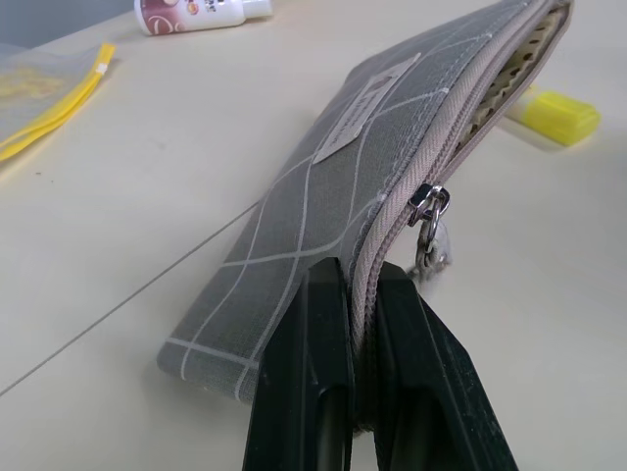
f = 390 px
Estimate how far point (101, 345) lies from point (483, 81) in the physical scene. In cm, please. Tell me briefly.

Straight-line distance, point (483, 81) to point (101, 345): 17.0 cm.

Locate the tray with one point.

I can't tell, because I don't see any tray.

